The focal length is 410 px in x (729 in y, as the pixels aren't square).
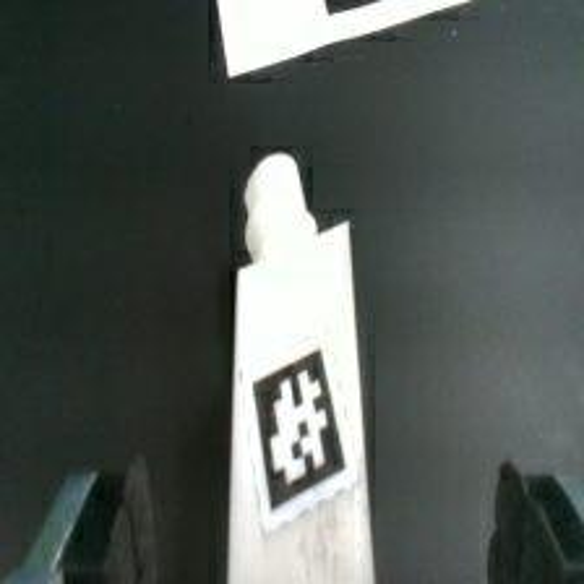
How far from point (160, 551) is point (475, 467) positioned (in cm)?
10.6

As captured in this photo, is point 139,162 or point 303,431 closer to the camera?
point 303,431

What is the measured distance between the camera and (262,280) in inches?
4.73

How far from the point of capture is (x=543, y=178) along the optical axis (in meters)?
0.178

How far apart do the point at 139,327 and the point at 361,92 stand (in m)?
0.113

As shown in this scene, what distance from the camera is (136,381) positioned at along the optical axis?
0.490ft

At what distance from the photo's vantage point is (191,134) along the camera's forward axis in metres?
0.183

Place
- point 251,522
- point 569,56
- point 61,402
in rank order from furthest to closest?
point 569,56
point 61,402
point 251,522

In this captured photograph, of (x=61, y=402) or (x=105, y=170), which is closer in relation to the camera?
(x=61, y=402)

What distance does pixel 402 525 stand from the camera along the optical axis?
136 millimetres

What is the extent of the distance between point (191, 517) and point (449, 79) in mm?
156

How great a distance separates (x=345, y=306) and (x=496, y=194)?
9.4 centimetres

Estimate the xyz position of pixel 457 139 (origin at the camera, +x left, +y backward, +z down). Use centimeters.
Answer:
(-7.2, -18.4, -3.7)

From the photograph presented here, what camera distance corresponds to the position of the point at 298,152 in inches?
7.13

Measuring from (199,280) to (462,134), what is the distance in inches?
4.75

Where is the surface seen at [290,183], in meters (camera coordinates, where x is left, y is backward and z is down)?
(0.002, -0.141, -0.020)

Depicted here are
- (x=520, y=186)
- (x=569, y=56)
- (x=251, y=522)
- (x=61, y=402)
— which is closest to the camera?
(x=251, y=522)

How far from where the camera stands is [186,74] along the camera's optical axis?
19.4cm

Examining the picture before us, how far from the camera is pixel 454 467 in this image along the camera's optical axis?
141 mm

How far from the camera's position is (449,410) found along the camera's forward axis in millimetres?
147

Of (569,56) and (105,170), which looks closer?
(105,170)

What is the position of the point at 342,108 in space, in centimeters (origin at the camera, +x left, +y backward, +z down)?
(-2.1, -18.8, -4.6)

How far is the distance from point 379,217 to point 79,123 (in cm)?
13.4
